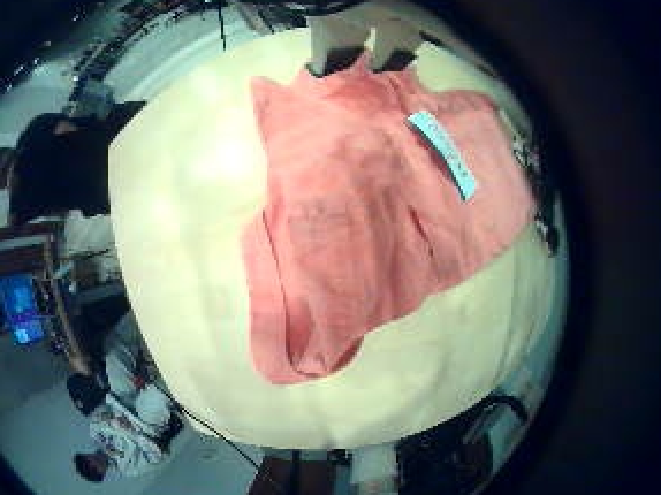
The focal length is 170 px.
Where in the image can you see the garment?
[374,196]

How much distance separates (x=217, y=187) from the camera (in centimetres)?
17.5

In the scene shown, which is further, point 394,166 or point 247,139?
point 247,139

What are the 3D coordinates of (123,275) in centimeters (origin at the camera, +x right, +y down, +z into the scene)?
(-37.9, 3.9, 16.2)

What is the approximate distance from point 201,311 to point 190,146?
24.3cm

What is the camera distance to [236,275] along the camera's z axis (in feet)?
0.59

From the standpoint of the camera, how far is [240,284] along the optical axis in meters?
0.18

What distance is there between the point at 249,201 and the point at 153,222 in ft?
0.56

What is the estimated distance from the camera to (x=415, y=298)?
0.453 ft

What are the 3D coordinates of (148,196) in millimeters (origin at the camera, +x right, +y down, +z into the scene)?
(-268, -96, 164)

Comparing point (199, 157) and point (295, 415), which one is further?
point (295, 415)

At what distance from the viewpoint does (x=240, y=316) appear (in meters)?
0.18

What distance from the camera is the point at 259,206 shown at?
7.10 inches

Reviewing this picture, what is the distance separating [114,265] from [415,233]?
217.4 centimetres

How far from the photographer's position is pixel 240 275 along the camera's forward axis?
18.2 centimetres

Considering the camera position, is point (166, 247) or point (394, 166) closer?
point (394, 166)

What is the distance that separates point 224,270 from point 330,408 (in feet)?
0.85

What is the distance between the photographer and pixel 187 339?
178 millimetres
